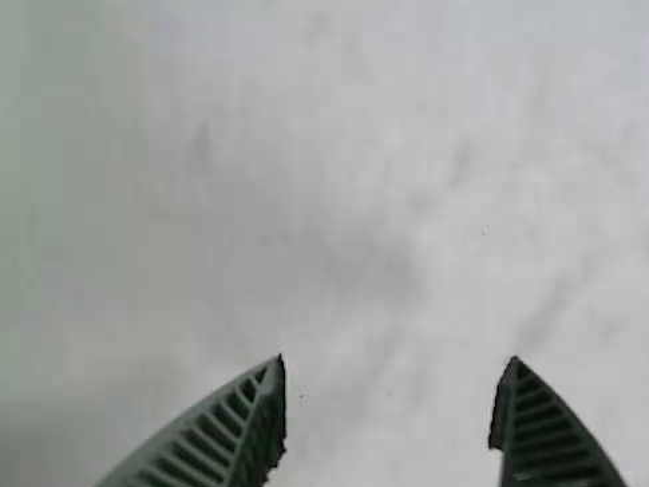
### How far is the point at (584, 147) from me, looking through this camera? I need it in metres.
0.152

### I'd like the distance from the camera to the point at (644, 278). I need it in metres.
0.150

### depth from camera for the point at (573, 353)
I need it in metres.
0.150

